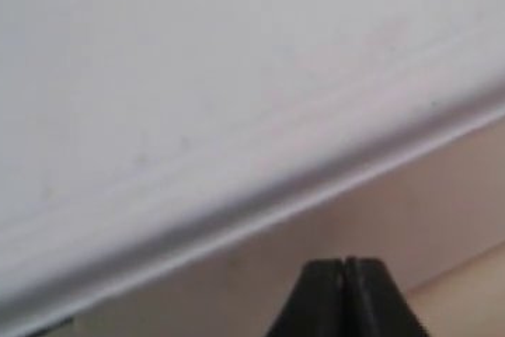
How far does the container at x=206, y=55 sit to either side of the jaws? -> left 1.0 inches
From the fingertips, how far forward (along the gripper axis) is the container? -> approx. 0.6 inches
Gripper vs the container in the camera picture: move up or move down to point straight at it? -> up
